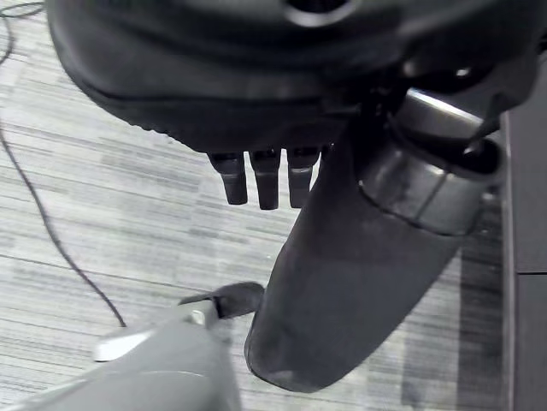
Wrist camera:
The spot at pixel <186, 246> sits 0.593 m from the camera.
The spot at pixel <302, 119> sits 0.065 m from the camera.
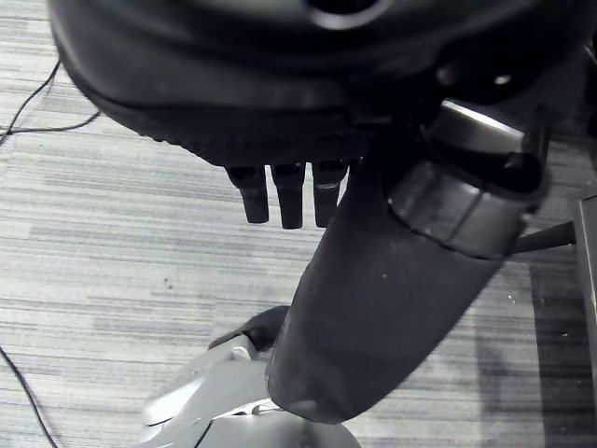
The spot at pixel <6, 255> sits 0.547 m from the camera.
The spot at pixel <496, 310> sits 0.653 m from the camera.
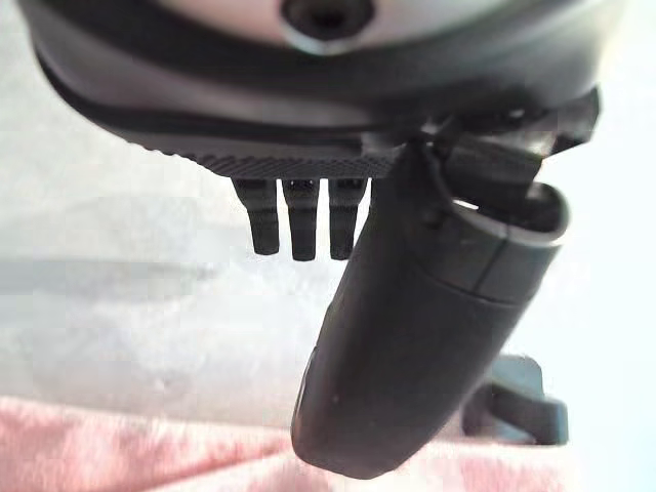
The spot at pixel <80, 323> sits 0.194 m from the camera.
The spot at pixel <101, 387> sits 0.188 m from the camera.
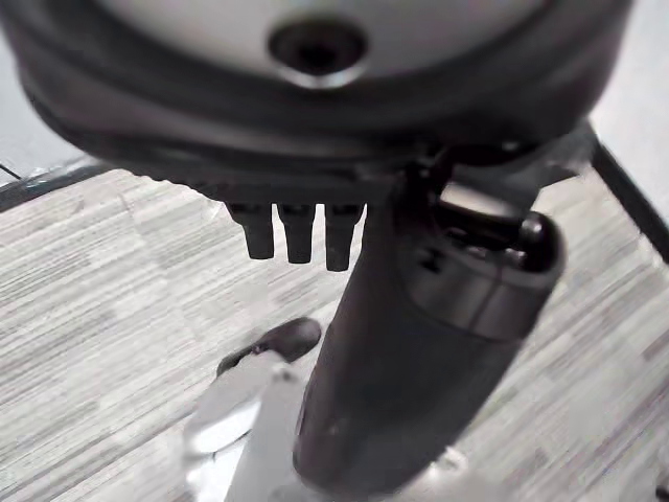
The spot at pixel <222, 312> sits 0.598 m from the camera.
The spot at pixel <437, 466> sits 0.192 m from the camera.
